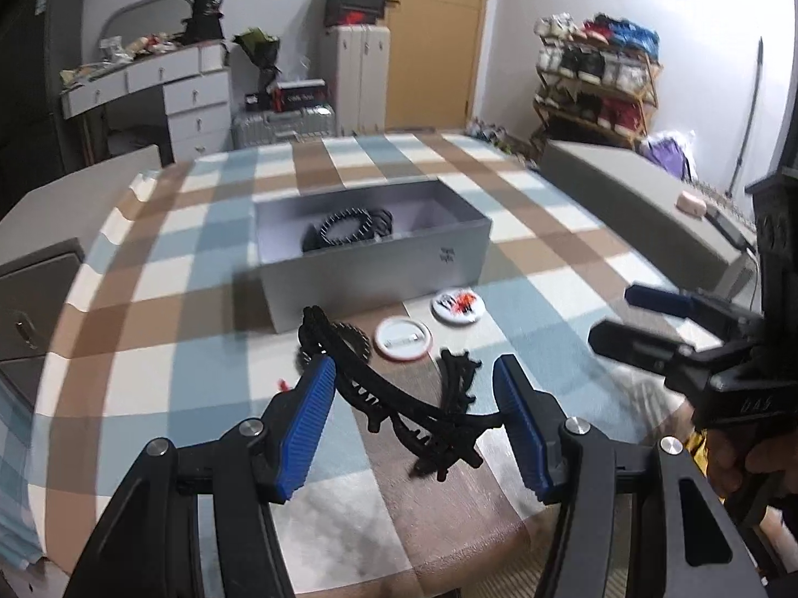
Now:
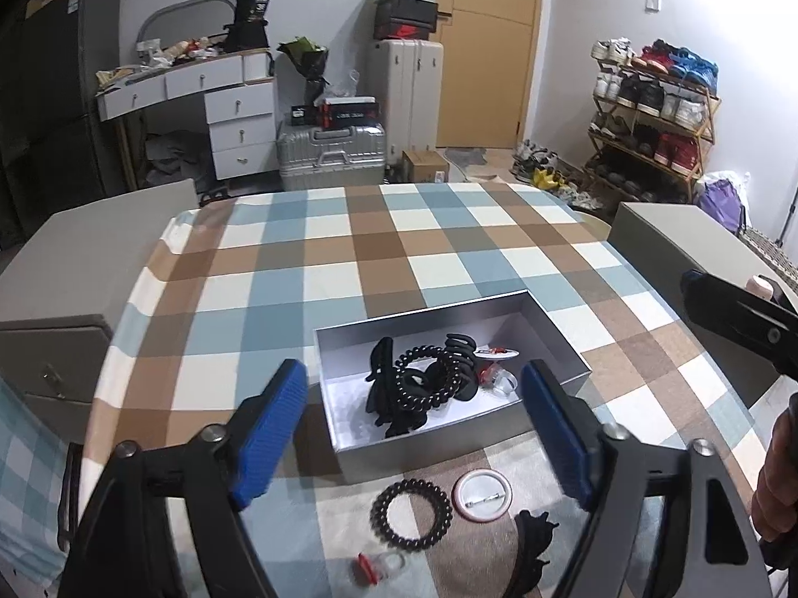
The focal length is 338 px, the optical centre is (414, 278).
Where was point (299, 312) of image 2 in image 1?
[247, 223]
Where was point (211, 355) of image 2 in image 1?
[170, 259]
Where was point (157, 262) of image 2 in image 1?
[126, 205]
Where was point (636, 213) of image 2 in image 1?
[564, 149]
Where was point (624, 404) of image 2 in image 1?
[545, 278]
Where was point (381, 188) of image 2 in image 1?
[323, 141]
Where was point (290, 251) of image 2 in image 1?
[242, 187]
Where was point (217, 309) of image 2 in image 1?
[177, 230]
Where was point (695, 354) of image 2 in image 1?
[623, 250]
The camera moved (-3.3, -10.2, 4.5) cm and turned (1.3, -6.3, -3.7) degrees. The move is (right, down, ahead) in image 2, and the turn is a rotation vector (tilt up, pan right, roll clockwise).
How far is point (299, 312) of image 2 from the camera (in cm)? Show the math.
In image 1: (247, 223)
Lens distortion: too large to triangulate
Depth by eye ~ 33.0 cm
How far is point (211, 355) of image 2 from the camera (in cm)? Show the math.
In image 1: (170, 259)
Lens distortion: too large to triangulate
Depth by eye ~ 27.3 cm
